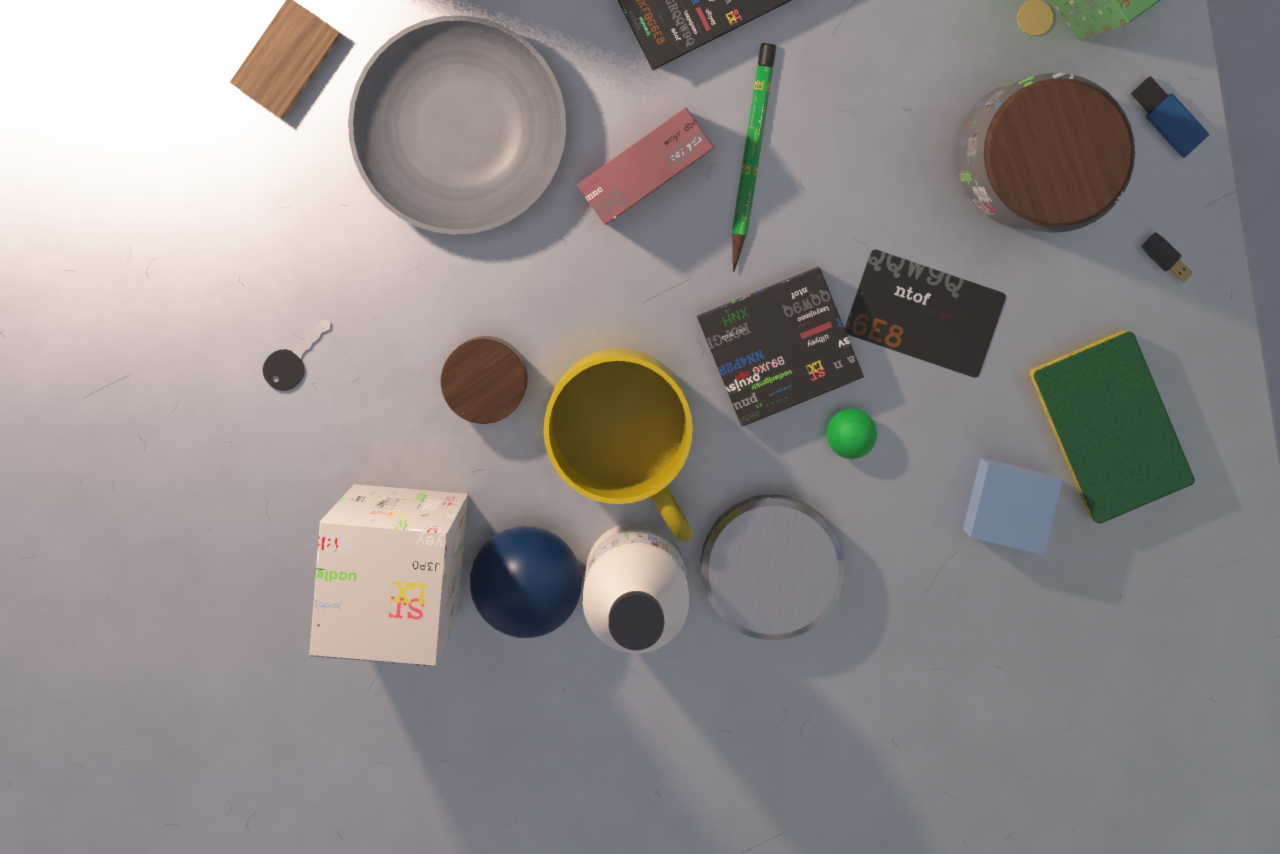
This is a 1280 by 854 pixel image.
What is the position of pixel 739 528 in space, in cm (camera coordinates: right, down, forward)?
(5.9, 6.0, 193.6)

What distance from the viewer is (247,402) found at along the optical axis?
1.965m

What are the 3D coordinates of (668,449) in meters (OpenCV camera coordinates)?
(0.017, 0.014, 1.964)

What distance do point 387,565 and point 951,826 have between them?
17.08 inches

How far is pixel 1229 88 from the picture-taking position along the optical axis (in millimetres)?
2885

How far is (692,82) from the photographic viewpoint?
1.952 m

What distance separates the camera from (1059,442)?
195.8 centimetres

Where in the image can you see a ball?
[525, 581]

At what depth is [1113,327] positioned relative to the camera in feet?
6.442

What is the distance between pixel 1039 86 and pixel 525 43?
0.307 metres

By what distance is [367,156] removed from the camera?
1931mm

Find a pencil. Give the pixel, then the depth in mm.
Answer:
(752,148), 1946 mm

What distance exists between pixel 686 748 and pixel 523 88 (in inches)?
16.13

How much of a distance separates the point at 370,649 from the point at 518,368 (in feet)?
0.789

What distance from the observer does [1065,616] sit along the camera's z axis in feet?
6.484

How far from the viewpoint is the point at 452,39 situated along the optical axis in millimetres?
1934
